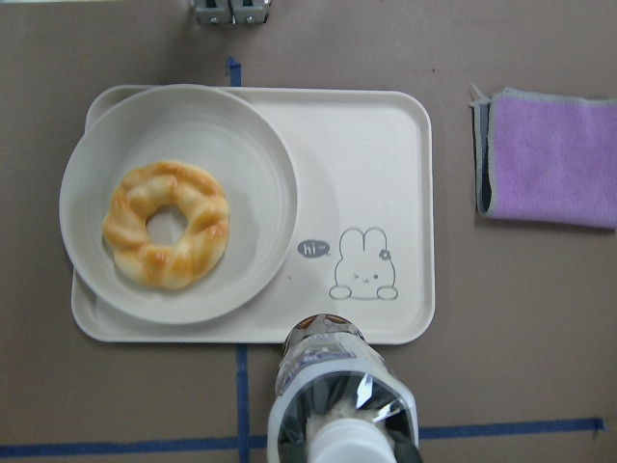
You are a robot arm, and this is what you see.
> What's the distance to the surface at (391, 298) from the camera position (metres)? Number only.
0.396
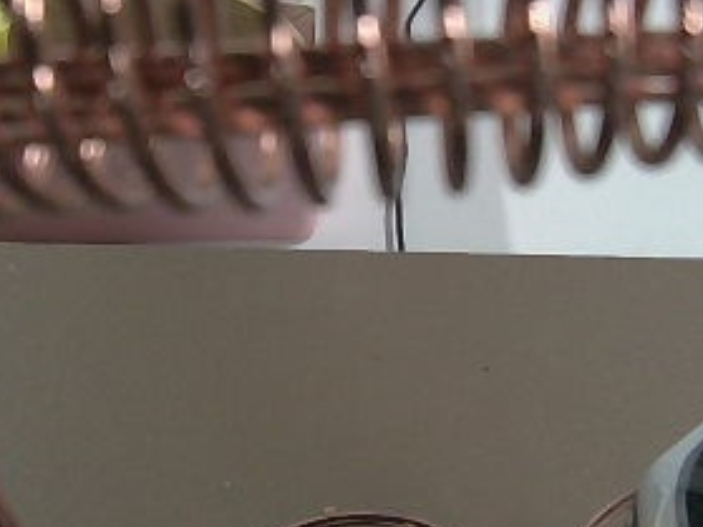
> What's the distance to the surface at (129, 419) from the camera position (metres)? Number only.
0.450
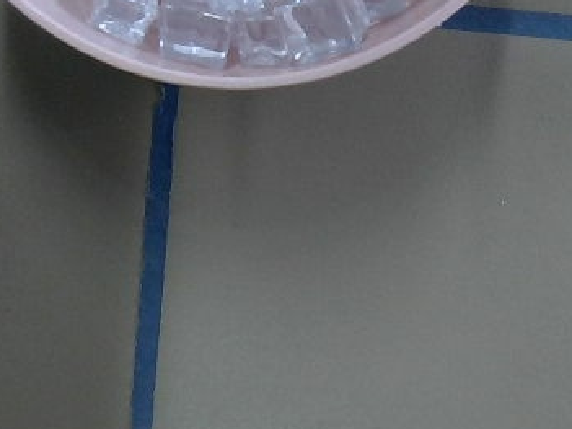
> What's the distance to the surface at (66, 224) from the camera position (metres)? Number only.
0.330
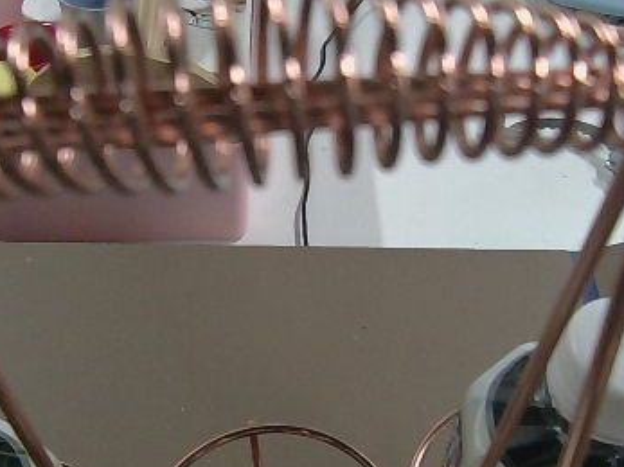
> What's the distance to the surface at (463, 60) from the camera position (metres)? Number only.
0.090
